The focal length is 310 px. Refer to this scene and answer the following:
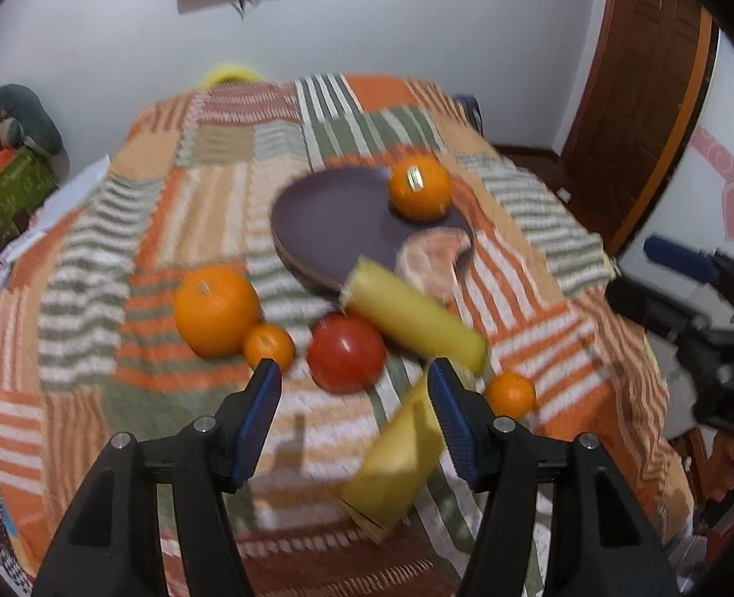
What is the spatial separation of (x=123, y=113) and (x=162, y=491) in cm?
147.9

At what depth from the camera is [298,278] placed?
0.245 metres

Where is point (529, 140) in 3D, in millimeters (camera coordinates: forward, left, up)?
(1683, -1133, 1070)

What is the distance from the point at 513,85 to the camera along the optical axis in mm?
1304

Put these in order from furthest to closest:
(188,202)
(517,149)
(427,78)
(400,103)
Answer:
(517,149), (427,78), (400,103), (188,202)

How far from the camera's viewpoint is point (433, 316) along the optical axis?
191mm

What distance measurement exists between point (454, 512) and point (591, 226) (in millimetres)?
1815

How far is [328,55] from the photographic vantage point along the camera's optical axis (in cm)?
99.2

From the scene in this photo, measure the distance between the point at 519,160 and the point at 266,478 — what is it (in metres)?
2.144

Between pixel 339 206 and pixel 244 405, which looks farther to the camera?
pixel 339 206

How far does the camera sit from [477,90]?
1302 millimetres

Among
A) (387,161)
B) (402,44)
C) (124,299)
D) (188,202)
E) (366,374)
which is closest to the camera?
(366,374)

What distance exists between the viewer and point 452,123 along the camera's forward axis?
0.484 meters

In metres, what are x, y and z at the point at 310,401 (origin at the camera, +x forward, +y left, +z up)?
(0.186, 0.036, -0.067)

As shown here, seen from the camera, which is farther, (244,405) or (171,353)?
(171,353)

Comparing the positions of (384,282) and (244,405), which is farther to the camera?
(384,282)

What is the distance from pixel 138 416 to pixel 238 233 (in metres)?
0.184

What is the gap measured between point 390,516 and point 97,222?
0.375 meters

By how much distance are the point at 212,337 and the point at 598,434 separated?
30.6 cm

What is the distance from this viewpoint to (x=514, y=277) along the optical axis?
0.272m

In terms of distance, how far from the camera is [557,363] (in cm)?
21.6

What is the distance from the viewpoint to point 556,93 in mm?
1382

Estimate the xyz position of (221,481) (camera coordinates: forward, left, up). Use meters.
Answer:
(0.060, 0.036, -0.047)
